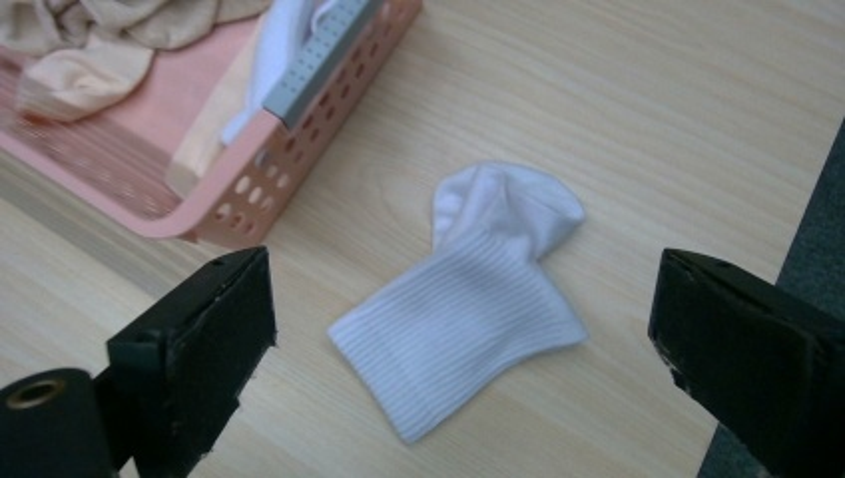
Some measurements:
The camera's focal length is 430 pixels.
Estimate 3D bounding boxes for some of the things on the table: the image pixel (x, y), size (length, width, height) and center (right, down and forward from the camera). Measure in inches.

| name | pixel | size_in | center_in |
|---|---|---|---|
| white sock | [479, 305] | [5.6, 4.0, 1.4] | [0.9, 0.8, 8.5] |

